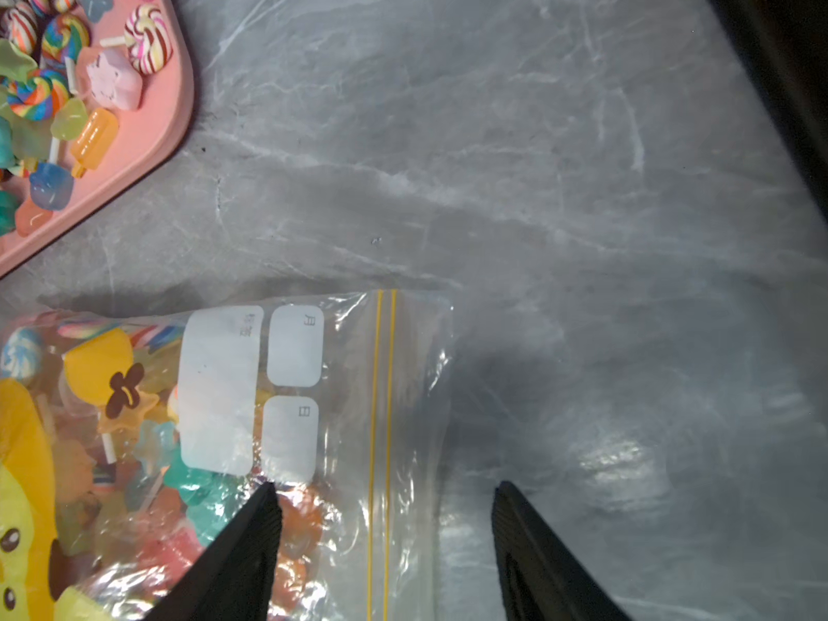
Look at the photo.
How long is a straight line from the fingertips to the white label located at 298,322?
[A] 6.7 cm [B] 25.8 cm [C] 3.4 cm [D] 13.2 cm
[A]
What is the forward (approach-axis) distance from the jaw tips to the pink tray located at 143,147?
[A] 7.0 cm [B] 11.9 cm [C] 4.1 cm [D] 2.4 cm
[B]
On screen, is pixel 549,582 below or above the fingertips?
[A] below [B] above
[A]
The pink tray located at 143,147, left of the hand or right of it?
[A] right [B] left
[B]
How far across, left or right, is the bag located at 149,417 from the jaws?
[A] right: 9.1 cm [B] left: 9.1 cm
[B]
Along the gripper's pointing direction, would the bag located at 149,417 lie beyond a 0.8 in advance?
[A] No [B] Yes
[B]
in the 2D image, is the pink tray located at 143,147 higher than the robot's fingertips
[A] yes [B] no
[A]
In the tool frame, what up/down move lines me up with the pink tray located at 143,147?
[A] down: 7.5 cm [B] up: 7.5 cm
[B]
